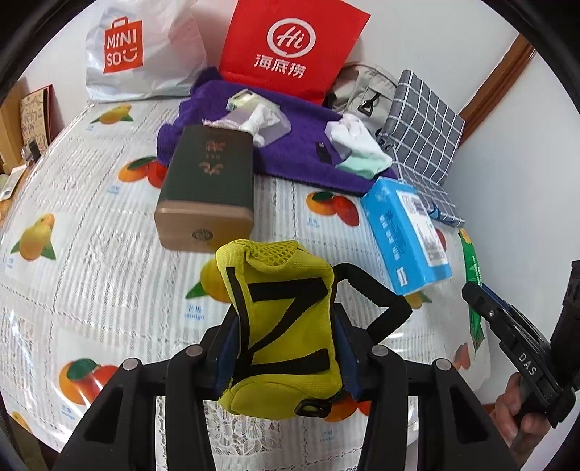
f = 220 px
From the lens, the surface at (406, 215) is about 10 in away.
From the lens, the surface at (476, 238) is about 20 in away.
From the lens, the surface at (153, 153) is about 9 in away.
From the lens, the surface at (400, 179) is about 14 in away.
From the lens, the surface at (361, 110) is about 15 in away.
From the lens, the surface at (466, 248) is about 6 in away.
